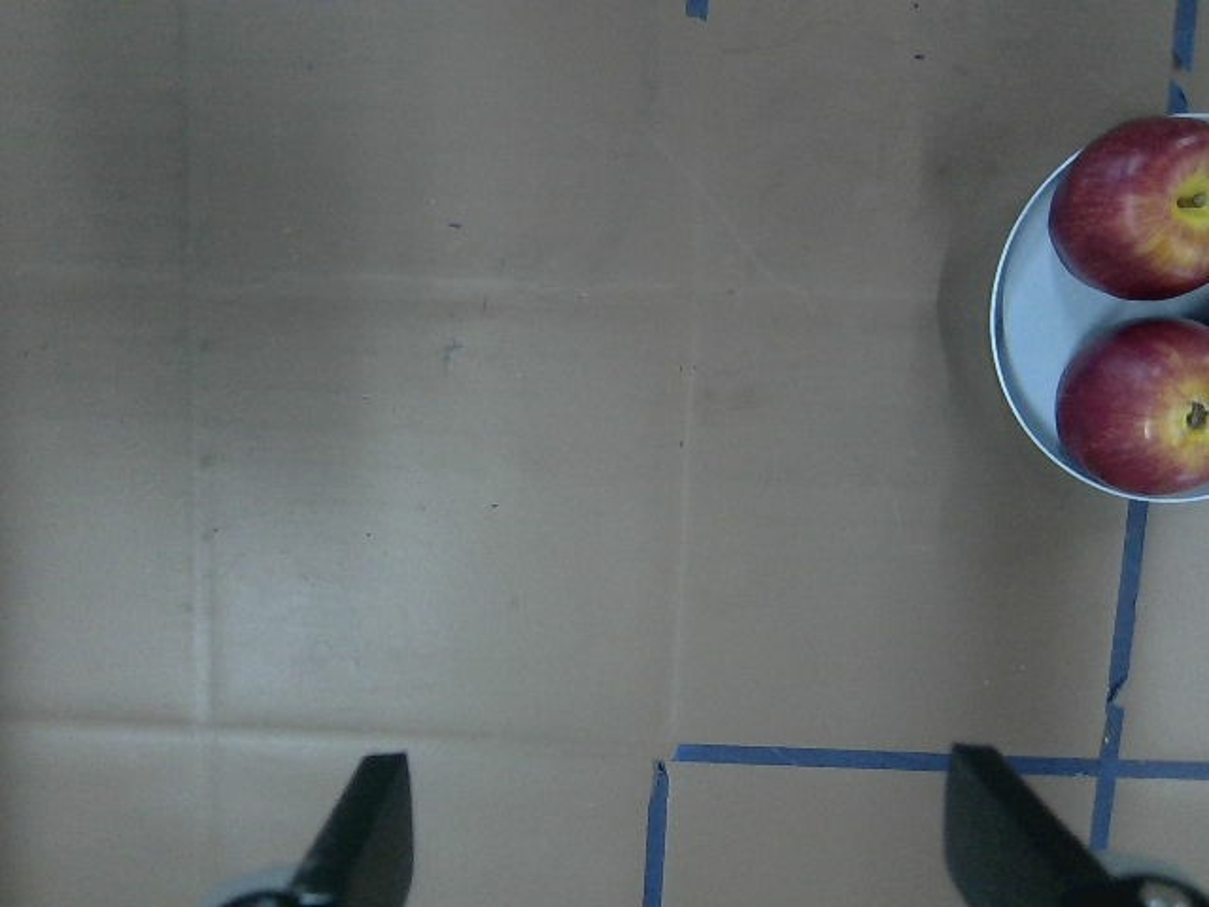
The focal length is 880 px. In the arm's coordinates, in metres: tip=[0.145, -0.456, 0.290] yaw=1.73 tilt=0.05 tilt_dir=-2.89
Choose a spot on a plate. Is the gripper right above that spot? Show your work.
Plate: pixel (1047, 312)
Spot straight below the gripper: (640, 540)
Gap right in the image: about 0.202 m
Gap up in the image: about 0.109 m
Image right, in the arm's axes = (cos(yaw), sin(yaw)) = (cos(1.73), sin(1.73)) = (-0.159, 0.987)
Image up, in the arm's axes = (-sin(yaw), cos(yaw)) = (-0.987, -0.159)
Move = gap right * image right + gap up * image up = 0.202 * (-0.159, 0.987) + 0.109 * (-0.987, -0.159) = (-0.140, 0.182) m
New position = tip + move = (0.145, -0.456) + (-0.140, 0.182) = (0.005, -0.274) m
Distance to move = sqrt((-0.140)^2 + 0.182^2) = 0.230 m
Lined up (within 0.02 m)? 0.230 >= 0.02, so no
